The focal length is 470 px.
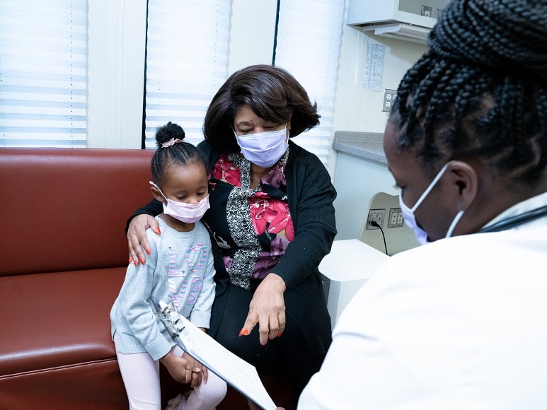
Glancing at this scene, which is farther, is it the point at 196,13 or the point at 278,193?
the point at 196,13

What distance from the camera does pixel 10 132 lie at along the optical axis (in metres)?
1.87

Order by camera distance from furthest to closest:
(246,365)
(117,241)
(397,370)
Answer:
1. (117,241)
2. (246,365)
3. (397,370)

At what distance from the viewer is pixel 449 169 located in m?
0.59

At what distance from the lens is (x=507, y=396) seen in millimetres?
485

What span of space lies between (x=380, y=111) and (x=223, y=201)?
151cm

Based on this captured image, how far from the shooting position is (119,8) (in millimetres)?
1904

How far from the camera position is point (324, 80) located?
246cm

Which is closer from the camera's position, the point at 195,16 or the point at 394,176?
the point at 394,176

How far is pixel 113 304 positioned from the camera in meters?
1.41

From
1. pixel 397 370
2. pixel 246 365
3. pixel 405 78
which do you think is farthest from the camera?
pixel 246 365

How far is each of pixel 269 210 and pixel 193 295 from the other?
0.35m

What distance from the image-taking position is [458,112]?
56 centimetres

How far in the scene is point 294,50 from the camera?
2.34 m

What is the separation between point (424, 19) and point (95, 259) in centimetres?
184

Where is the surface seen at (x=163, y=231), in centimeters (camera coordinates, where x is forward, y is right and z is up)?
(132, -31, -7)

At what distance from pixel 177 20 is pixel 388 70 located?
3.93 ft

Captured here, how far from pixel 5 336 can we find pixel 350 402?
1078 millimetres

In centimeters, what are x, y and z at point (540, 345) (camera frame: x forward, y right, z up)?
(49, 28, -15)

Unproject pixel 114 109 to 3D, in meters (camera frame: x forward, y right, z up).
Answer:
(2.00, -0.67, 0.41)

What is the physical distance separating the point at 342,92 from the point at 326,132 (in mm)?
227

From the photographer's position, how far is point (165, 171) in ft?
4.16

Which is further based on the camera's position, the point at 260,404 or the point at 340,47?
the point at 340,47
